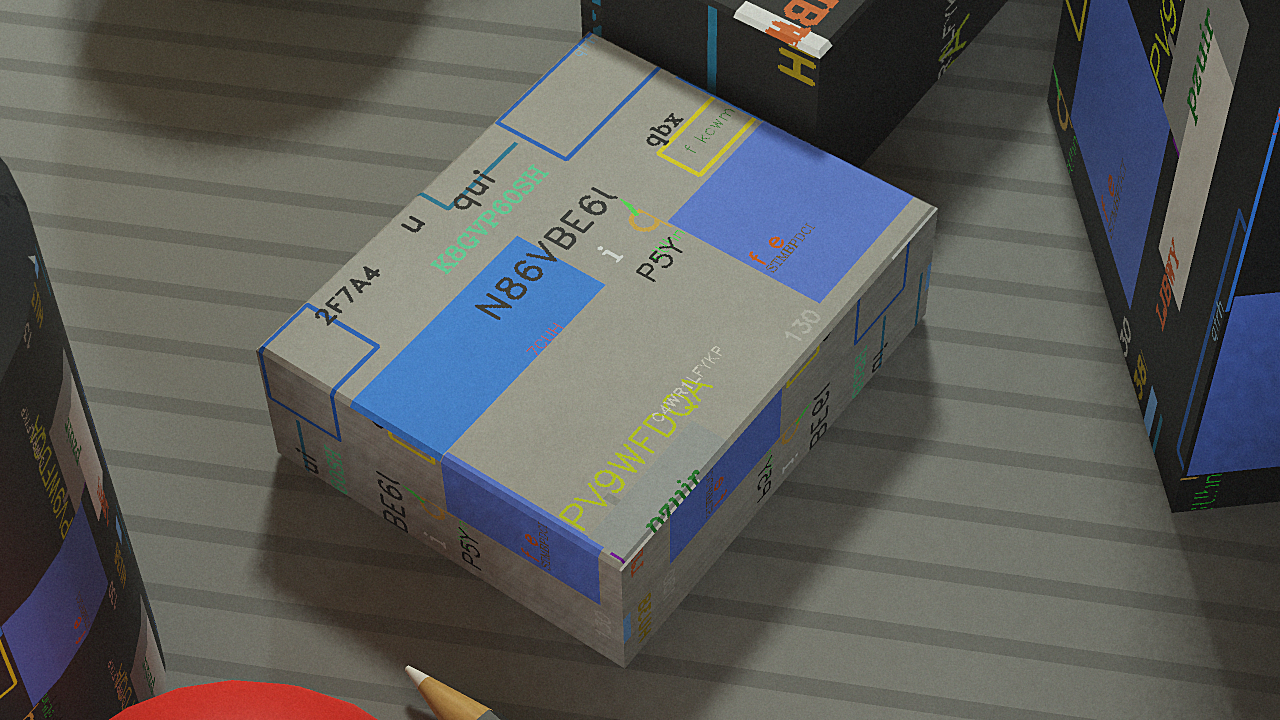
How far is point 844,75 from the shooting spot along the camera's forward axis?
41.0cm

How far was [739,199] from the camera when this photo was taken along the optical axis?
1.301 ft

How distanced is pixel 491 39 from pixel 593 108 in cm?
5.6

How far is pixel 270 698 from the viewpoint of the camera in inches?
12.32

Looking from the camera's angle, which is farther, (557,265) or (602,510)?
(557,265)

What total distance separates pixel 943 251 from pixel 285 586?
0.125m

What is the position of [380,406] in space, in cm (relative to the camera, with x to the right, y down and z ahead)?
(-3.8, 0.7, 37.2)

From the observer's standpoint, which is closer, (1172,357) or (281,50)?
(1172,357)

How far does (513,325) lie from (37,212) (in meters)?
0.102

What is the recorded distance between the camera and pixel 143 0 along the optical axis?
0.467 m

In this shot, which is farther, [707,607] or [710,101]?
[710,101]

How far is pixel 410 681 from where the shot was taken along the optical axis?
37.5 centimetres

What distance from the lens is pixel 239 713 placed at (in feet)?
1.014

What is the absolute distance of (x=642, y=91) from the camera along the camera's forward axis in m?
0.412

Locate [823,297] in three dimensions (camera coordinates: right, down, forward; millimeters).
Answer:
(28, -10, 384)

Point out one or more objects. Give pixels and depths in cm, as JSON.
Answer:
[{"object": "box", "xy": [600, 340], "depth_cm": 37.9}]

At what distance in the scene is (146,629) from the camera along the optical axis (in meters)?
0.355

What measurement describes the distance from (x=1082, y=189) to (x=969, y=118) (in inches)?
1.12
